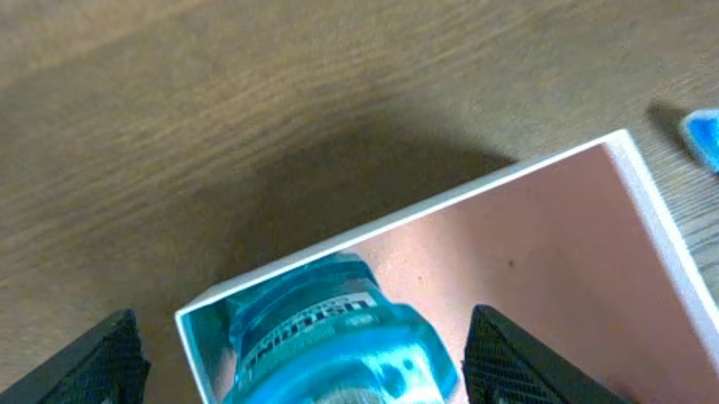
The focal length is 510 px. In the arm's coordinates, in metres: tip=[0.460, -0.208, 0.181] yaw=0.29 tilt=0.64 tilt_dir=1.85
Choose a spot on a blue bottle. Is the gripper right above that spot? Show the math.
Blue bottle: pixel (347, 372)
Where the gripper would land: (302, 293)
Gap right in the picture ~ 0.012 m
Gap up in the picture ~ -0.016 m
Picture right, in the arm's axes = (cos(yaw), sin(yaw)) = (cos(0.29), sin(0.29)) = (0.958, 0.286)
Picture up, in the arm's axes = (-sin(yaw), cos(yaw)) = (-0.286, 0.958)
Move = gap right * picture right + gap up * picture up = 0.012 * (0.958, 0.286) + (-0.016) * (-0.286, 0.958) = (0.016, -0.012) m
Target = tip + move = (0.460, -0.208) + (0.016, -0.012) = (0.476, -0.220) m
Distance to move = sqrt(0.016**2 + (-0.012)**2) = 0.02000 m
Lined up (within 0.02 m)? 0.02000 >= 0.02, so no
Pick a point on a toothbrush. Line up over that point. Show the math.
Toothbrush: pixel (718, 136)
Where the gripper would land: (302, 293)
Gap right in the picture ~ 0.230 m
Gap up in the picture ~ 0.078 m
Picture right, in the arm's axes = (cos(yaw), sin(yaw)) = (cos(0.29), sin(0.29)) = (0.958, 0.286)
Picture up, in the arm's axes = (-sin(yaw), cos(yaw)) = (-0.286, 0.958)
Move = gap right * picture right + gap up * picture up = 0.230 * (0.958, 0.286) + 0.078 * (-0.286, 0.958) = (0.198, 0.141) m
Target = tip + move = (0.460, -0.208) + (0.198, 0.141) = (0.658, -0.067) m
Distance to move = sqrt(0.198**2 + 0.141**2) = 0.243 m
Lined up before moving (within 0.02 m)? 0.243 >= 0.02, so no
